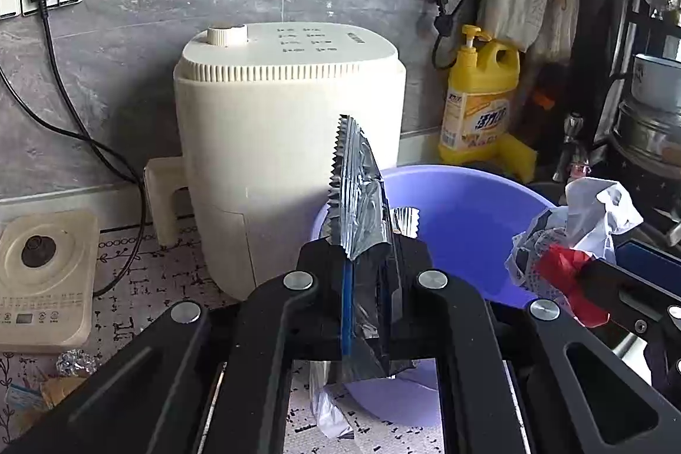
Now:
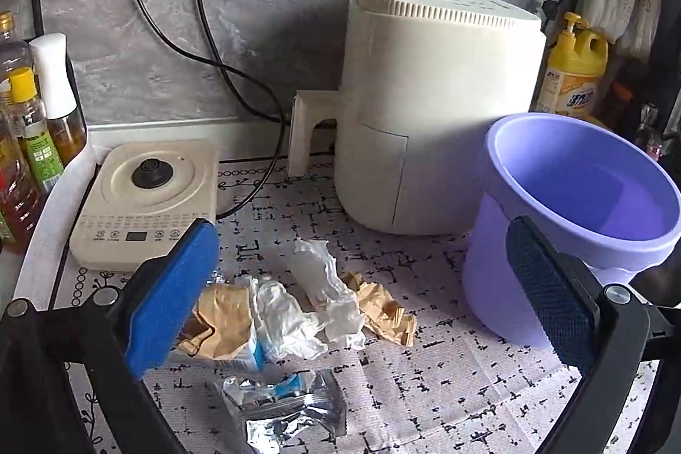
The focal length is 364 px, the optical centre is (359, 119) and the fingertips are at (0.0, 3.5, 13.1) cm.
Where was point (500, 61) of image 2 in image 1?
[333, 116]
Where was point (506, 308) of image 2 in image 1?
[385, 387]
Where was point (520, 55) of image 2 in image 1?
[368, 103]
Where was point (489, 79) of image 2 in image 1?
[327, 139]
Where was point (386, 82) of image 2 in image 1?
[209, 157]
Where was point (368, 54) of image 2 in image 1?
[186, 125]
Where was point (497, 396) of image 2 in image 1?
out of view
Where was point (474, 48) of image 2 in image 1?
[304, 107]
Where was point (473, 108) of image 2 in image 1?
[312, 174]
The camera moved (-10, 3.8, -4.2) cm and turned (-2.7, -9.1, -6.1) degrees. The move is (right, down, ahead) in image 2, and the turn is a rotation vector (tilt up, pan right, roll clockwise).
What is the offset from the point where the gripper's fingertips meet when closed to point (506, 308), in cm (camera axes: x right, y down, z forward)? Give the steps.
In image 1: (385, 387)
Lens distortion: too large to triangulate
Depth ≈ 25.9 cm
Right of the camera ≈ 12.4 cm
Down from the camera ≈ 16.0 cm
Offset = (right, down, depth) - fingertips = (12.4, 16.0, 25.9) - (0.0, 3.5, 13.1) = (12.4, 12.5, 12.8) cm
If I closed now, would that point be between the fingertips? no
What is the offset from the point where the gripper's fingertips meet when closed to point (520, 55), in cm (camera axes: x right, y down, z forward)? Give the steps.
In image 1: (368, 103)
Lens distortion: too large to triangulate
Depth ≈ 31.0 cm
Right of the camera ≈ 14.9 cm
Down from the camera ≈ -5.9 cm
Offset = (right, down, depth) - fingertips = (14.9, -5.9, 31.0) - (0.0, 3.5, 13.1) = (14.9, -9.4, 17.9) cm
If I closed now, would that point be between the fingertips? no
